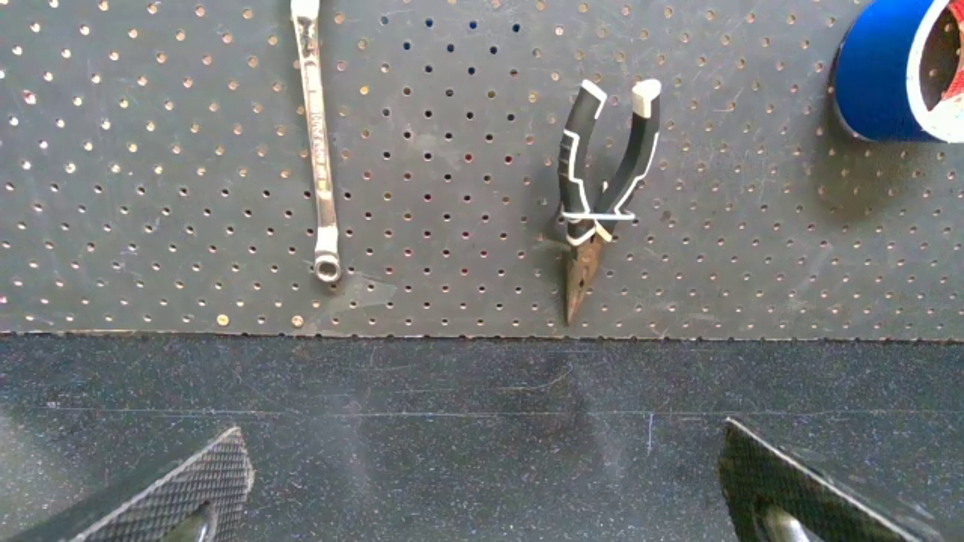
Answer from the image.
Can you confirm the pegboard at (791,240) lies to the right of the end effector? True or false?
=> True.
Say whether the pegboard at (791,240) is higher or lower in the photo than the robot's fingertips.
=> In the photo, the pegboard at (791,240) appears higher than the robot's fingertips.
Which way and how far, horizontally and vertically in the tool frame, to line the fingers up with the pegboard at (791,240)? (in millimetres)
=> To center the pegboard at (791,240) on the tool axis, the gripper moves 212 millimeters to the right and 60 millimeters down.
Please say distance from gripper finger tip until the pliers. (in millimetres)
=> The pliers are 223 millimeters away.
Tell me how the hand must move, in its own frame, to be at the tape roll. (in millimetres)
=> Go 228 millimeters to the right, 51 millimeters up and 243 millimeters forward.
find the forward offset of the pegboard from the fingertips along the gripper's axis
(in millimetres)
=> Something like 264 millimeters.
